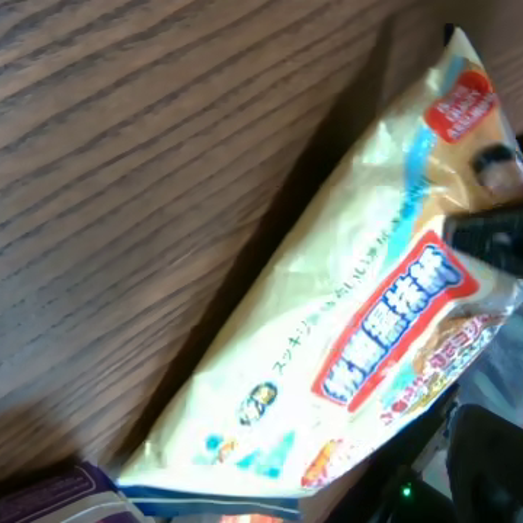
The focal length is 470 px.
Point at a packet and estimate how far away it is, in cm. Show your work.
Pixel: (372, 310)
Endpoints: (221, 495), (509, 132)
Size in the image = √((509 − 221)² + (495 − 132)²) = 463 px
Real size ≈ 19.4 cm
Depth = focal length × real size ÷ size in the image = 470 × 19.4 ÷ 463 = 19.7 cm
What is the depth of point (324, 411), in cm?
21.2
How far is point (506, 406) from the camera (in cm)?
98.3
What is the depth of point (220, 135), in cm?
15.7
